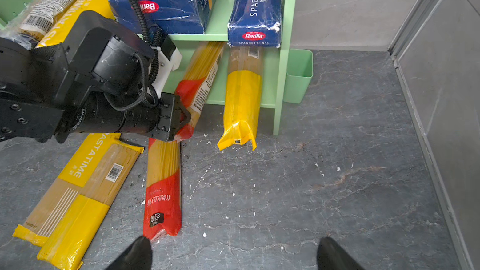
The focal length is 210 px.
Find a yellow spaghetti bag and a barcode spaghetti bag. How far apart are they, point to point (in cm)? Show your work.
Yellow spaghetti bag: at (245, 66), depth ≈ 43.2 cm
Barcode spaghetti bag: at (193, 89), depth ≈ 38.6 cm
Difference across the image ≈ 11.1 cm
Depth difference = 43.2 - 38.6 = 4.6 cm
Straight-line distance = sqrt(difference across the image^2 + depth difference^2) = sqrt(11.1^2 + 4.6^2) = 12.0 cm
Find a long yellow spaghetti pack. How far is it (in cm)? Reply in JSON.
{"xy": [60, 226], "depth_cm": 43.8}
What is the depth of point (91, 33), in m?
0.178
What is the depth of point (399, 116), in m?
0.526
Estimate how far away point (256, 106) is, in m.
0.391
